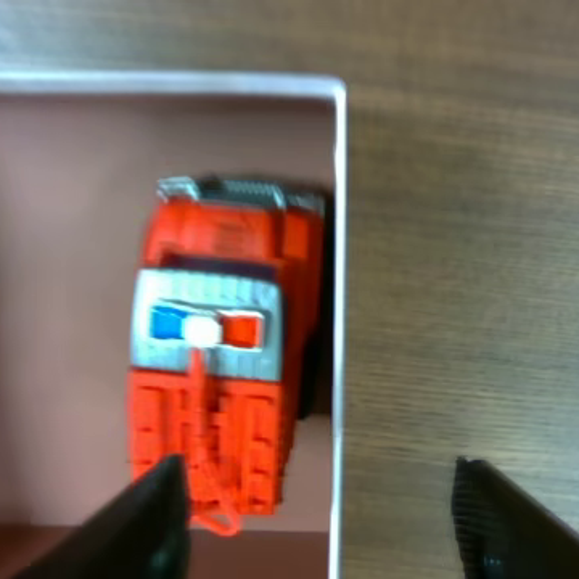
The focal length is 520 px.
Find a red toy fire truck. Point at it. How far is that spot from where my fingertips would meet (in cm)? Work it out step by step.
Where the fingertips would meet: at (333, 479), depth ≈ 9.5 cm
Red toy fire truck: at (227, 304), depth ≈ 14.0 cm
Ahead = object depth − fingertip depth = 14.0 − 9.5 = 4.5 cm
Right of the fingertips ≈ -2.8 cm
Down from the fingertips ≈ -3.0 cm
Straight-line distance = √(ahead² + right² + down²) = √(4.5² + (-2.8)² + (-3.0)²) = 6.1 cm
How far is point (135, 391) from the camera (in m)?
0.15
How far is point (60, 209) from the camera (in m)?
0.20
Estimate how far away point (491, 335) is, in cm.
21.6
